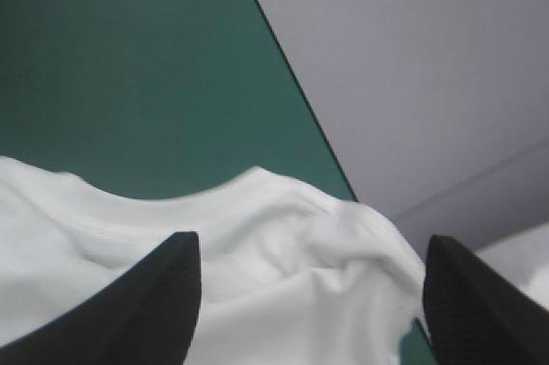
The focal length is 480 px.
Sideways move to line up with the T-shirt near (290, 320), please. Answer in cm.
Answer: left: 1.2
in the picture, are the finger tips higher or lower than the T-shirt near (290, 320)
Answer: higher
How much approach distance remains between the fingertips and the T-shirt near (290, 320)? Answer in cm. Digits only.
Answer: 13.7
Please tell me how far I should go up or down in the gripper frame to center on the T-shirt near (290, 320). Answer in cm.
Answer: down: 13.6
